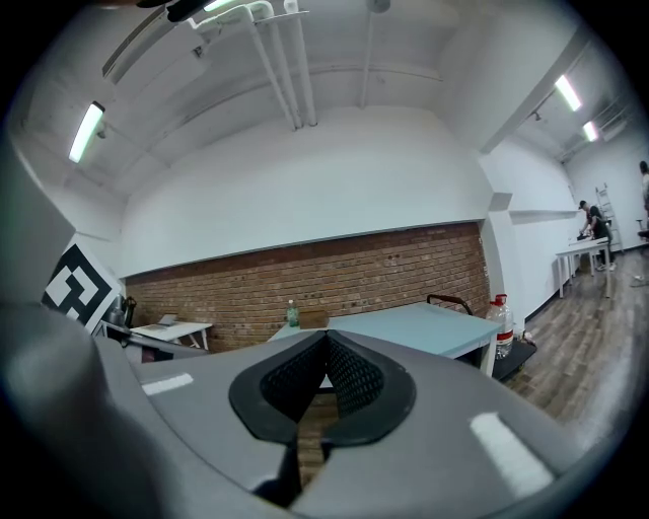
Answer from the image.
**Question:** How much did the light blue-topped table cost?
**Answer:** I can't tell its price from a photo.

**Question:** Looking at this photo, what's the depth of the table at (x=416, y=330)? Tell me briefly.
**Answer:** It's 67 cm away.

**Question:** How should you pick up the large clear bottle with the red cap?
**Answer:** Grip it firmly without squeezing too hard, and keep it upright.

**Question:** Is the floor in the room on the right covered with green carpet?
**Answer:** No, it looks like wood planks.

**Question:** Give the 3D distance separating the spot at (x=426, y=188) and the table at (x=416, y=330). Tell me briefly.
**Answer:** Estimated: 121 cm.

